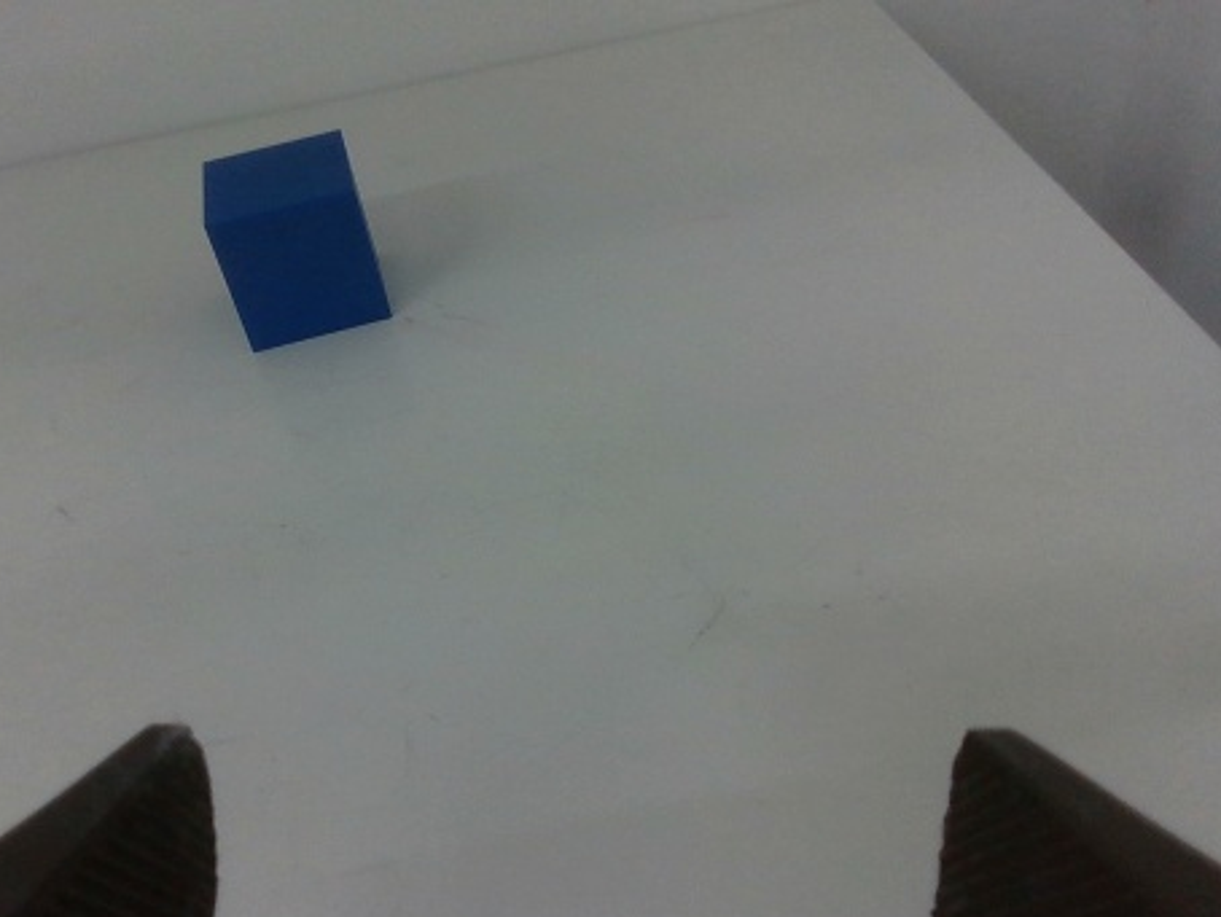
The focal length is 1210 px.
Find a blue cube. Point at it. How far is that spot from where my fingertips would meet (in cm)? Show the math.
Where the fingertips would meet: pixel (573, 818), depth ~ 11.9 cm
Blue cube: pixel (297, 237), depth ~ 41.0 cm
Ahead = object depth - fingertip depth = 41.0 - 11.9 = 29.1 cm
Right of the fingertips ~ -7.5 cm
Down from the fingertips ~ -11.7 cm
Straight-line distance = sqrt(ahead**2 + right**2 + down**2) = sqrt(29.1**2 + (-7.5)**2 + (-11.7)**2) = 32.2 cm
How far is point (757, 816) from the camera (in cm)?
25.3
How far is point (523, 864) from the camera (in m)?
0.254
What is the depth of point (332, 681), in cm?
30.3
